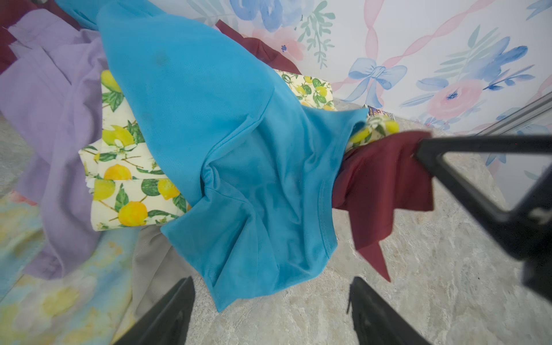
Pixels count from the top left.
To land on the lemon-print cloth near (120, 167), should the pale watercolour cloth near (45, 298) move up or down on screen? Up.
Is the lemon-print cloth near (120, 167) left or right of the fingertips from this viewpoint? Left.
Quick one: is the gripper right or left of the pale watercolour cloth near (45, 298) in the frame? Right.
